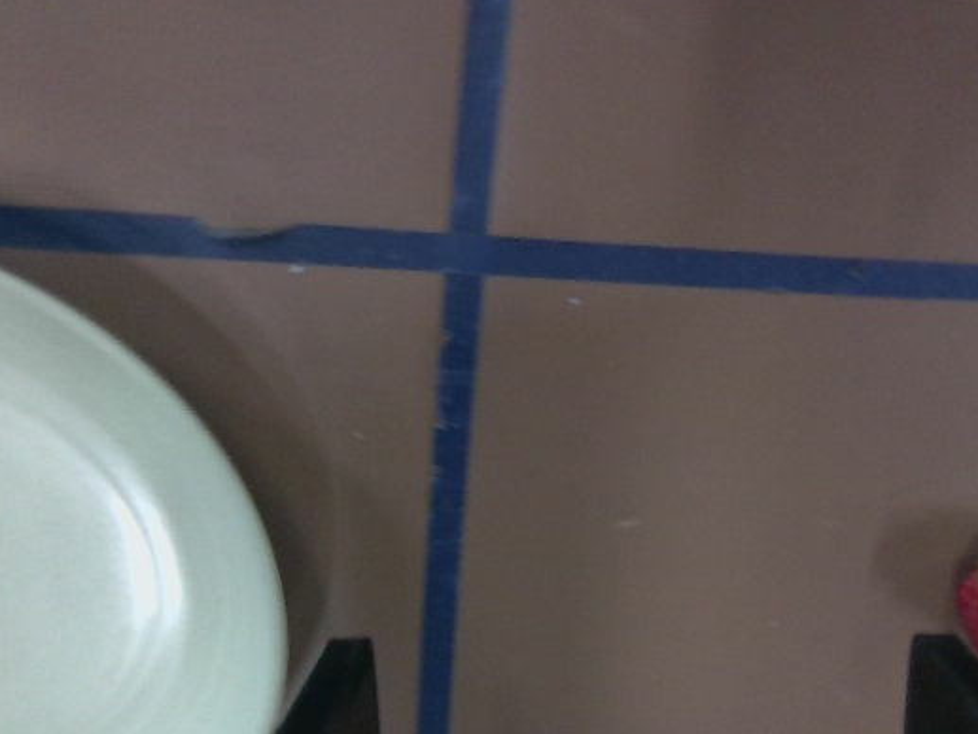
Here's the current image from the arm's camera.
find the forward offset of the plate at column 120, row 629 from the fingertips along the tool axis
6.9 cm

What lateral offset separates the plate at column 120, row 629 from the gripper's fingertips?
left by 13.4 cm

